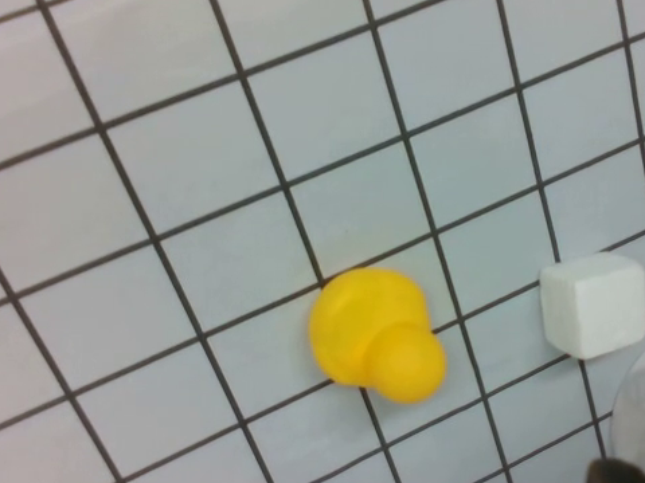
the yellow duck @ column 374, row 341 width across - 6.4 centimetres
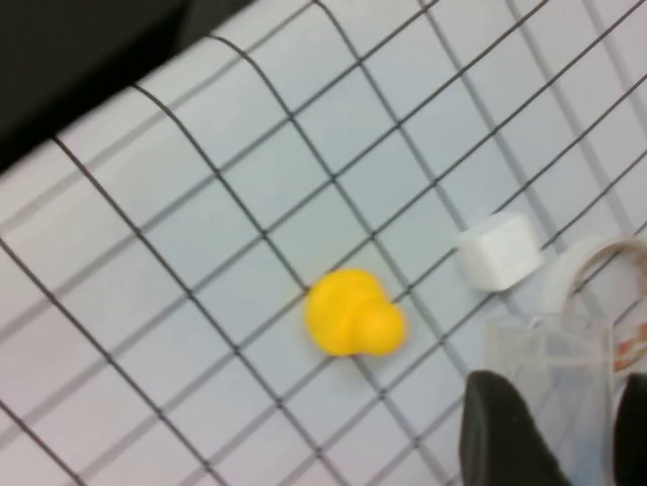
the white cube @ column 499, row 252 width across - 5.5 centimetres
